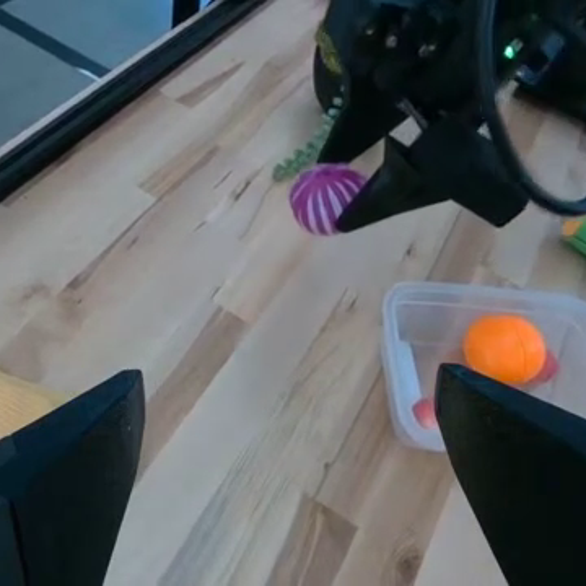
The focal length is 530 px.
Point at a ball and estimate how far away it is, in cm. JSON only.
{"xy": [326, 186], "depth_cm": 35.0}
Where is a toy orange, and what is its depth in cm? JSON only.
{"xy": [503, 344], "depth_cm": 37.1}
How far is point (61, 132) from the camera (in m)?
0.46
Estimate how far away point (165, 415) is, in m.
0.35
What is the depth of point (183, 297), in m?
0.41
